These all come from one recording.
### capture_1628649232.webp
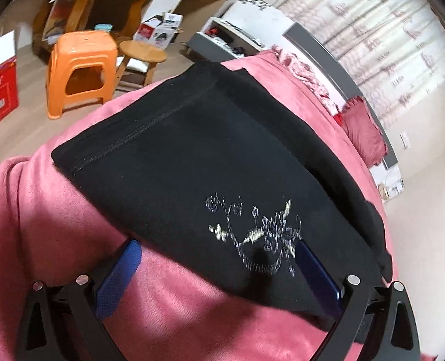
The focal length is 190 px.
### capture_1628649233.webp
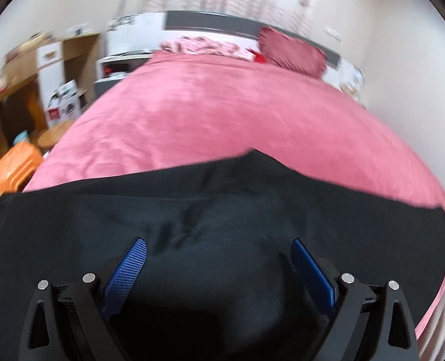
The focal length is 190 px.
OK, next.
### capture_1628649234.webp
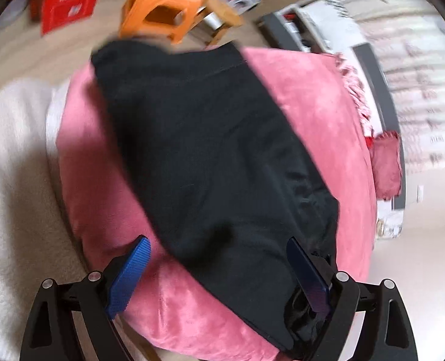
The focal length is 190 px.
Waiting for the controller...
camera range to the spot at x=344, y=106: 25.9 in
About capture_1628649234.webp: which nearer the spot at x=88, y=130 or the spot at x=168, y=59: the spot at x=88, y=130
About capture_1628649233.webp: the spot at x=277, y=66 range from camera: 54.3 in
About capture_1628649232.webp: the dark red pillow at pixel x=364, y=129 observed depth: 51.9 in
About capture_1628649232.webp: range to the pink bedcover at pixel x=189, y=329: 3.1 in
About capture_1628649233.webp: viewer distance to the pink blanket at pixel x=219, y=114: 11.9 in
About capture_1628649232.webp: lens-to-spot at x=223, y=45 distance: 47.8 in
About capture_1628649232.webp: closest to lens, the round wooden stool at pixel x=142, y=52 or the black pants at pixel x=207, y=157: the black pants
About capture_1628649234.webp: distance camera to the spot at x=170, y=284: 4.9 in
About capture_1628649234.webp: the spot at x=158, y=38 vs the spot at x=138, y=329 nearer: the spot at x=138, y=329
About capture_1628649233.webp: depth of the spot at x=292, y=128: 12.6 in
